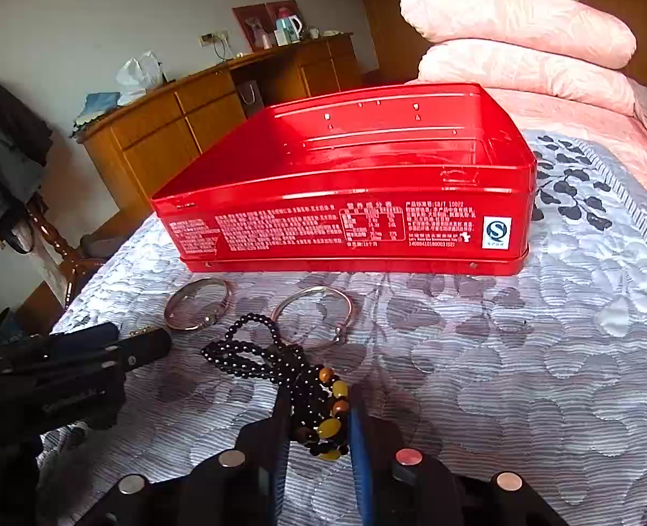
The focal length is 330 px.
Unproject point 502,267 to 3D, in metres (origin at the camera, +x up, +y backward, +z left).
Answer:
(0.000, -0.170, -0.101)

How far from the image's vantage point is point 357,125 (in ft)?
1.19

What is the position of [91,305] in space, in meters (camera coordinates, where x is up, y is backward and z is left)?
(-0.033, -0.263, 0.224)

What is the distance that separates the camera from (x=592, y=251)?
6.64 inches

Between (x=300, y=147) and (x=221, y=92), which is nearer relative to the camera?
(x=300, y=147)

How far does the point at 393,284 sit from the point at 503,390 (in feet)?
0.29

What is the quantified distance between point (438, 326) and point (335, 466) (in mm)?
84

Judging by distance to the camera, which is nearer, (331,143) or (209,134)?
(331,143)

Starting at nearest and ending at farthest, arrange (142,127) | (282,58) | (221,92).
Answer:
(142,127) → (221,92) → (282,58)

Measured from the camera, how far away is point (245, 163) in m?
0.33

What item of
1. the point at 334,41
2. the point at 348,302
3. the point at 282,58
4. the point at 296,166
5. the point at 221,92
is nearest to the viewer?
the point at 348,302

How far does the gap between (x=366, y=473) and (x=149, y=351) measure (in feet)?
0.49

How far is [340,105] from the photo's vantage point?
353 mm

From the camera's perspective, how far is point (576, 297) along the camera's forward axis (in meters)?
0.15

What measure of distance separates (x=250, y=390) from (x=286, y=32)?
2.51 m

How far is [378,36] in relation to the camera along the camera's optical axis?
132.17 inches

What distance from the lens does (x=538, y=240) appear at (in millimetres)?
189

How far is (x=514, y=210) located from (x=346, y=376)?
11.8 cm

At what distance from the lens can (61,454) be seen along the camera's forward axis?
13.7 cm

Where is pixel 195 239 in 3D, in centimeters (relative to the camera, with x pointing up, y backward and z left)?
(1.9, -22.5, 9.0)

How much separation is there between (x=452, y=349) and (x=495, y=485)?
92mm

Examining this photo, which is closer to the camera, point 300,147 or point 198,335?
point 198,335

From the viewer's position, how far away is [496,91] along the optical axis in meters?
0.71
